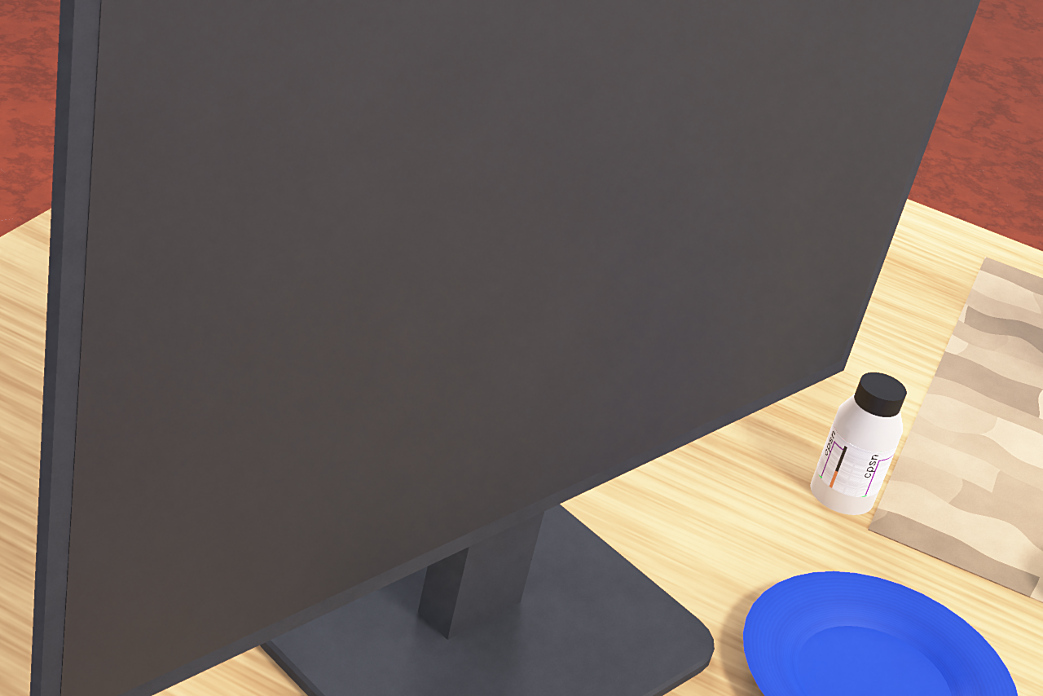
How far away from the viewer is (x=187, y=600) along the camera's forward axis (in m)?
0.71

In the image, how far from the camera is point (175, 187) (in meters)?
0.58

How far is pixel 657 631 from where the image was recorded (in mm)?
945

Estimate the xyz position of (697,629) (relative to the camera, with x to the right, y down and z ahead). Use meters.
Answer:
(0.099, 0.159, 0.953)

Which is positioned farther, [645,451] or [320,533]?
[645,451]

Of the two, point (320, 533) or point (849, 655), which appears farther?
point (849, 655)

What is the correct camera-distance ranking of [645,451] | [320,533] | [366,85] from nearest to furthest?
[366,85] → [320,533] → [645,451]

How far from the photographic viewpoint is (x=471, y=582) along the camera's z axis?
892 mm

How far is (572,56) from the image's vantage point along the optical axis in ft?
2.28

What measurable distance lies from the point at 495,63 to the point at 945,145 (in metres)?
2.71

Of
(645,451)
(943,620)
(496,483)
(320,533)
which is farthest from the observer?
(943,620)

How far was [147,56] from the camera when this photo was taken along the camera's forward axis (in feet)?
1.78

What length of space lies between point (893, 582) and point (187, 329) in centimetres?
54.3

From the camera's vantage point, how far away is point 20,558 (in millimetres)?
909

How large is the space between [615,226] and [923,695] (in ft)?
1.16

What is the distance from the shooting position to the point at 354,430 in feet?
2.39

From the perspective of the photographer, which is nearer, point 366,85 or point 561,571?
point 366,85

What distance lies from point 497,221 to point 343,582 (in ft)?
0.63

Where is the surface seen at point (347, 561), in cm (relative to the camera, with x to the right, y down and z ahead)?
(-8.0, 9.8, 78.0)

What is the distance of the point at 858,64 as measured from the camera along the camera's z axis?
2.831 ft

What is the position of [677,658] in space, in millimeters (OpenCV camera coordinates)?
(86, 171, 930)

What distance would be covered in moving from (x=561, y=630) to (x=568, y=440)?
12.8 cm

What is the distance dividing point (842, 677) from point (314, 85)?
1.696ft
